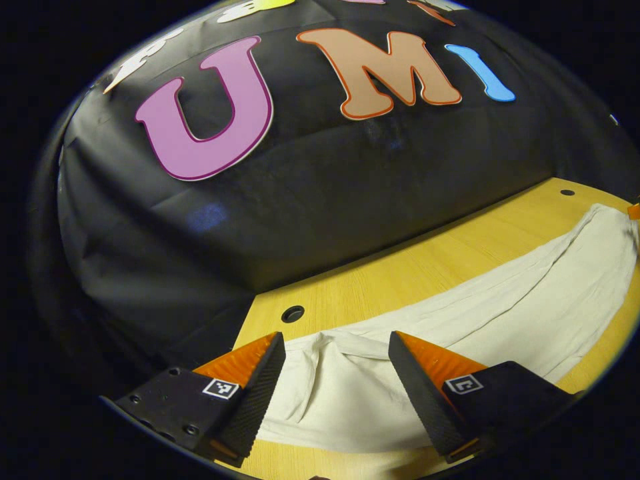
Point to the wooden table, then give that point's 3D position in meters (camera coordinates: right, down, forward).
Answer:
[417, 267], at (0.185, 0.059, 0.371)

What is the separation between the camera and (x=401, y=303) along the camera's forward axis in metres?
0.302

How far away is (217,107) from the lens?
278 millimetres

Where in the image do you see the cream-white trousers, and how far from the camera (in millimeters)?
[511, 313], 167 millimeters

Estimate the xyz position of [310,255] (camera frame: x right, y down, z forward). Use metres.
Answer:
(-0.021, 0.037, 0.459)

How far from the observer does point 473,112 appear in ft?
1.059

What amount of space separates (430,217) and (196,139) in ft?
1.728

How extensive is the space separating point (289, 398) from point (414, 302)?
23.9 centimetres

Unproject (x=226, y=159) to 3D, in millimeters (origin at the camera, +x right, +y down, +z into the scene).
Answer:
(-169, -163, 330)

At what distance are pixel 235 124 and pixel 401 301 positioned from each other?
439mm

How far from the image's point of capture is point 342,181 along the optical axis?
15.09 inches

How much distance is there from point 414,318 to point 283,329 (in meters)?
0.230

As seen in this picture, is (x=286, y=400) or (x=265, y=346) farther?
(x=286, y=400)

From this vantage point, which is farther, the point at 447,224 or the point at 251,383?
the point at 447,224

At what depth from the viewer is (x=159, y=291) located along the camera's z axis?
0.403m

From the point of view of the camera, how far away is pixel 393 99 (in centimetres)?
31.0

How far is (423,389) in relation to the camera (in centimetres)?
6.6

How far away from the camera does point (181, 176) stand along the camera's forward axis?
1.067 feet

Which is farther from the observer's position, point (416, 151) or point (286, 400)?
point (416, 151)

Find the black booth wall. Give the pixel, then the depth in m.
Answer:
(323, 187), 0.384 m
